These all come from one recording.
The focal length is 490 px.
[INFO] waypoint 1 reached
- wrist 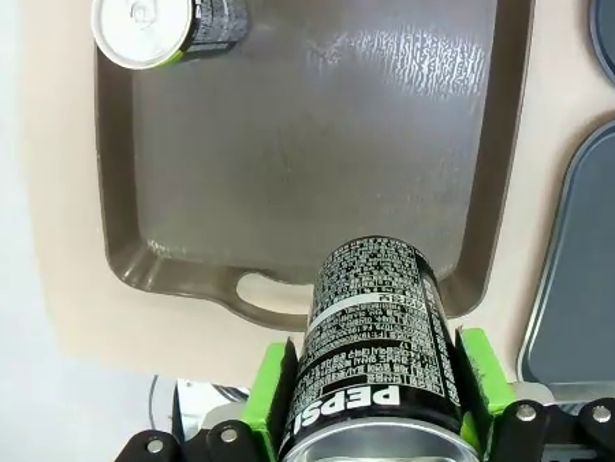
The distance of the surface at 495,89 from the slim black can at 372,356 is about 26cm.
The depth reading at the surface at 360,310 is 14cm.
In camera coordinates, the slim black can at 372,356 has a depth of 11cm.
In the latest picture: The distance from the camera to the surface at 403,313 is 13cm.
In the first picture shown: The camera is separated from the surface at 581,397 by 41cm.
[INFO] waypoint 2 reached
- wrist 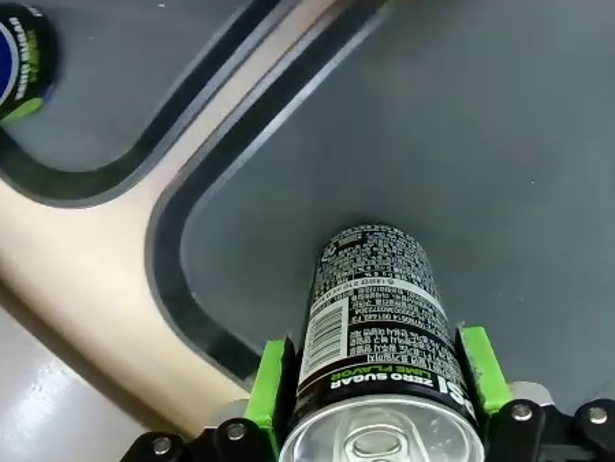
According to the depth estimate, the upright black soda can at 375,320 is 12cm from the camera.
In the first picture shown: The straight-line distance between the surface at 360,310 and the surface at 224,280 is 26cm.
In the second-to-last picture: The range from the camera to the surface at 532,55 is 30cm.
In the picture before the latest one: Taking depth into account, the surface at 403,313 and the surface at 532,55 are 26cm apart.
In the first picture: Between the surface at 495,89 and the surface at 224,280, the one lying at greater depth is the surface at 224,280.
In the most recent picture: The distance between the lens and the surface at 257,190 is 21cm.
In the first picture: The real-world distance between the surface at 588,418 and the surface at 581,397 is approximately 41cm.
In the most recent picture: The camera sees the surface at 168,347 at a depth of 25cm.
